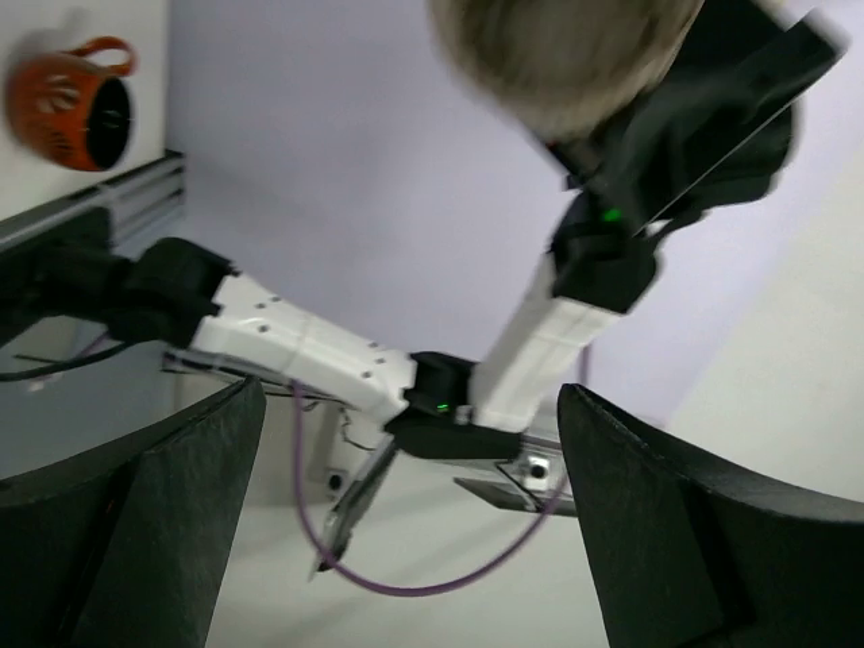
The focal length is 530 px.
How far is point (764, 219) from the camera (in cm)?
76.4
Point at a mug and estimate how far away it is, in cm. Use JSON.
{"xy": [68, 101], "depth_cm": 36.5}
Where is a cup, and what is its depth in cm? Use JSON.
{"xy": [567, 54], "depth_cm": 15.5}
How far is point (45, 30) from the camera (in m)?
0.394
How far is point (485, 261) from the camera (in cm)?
76.8
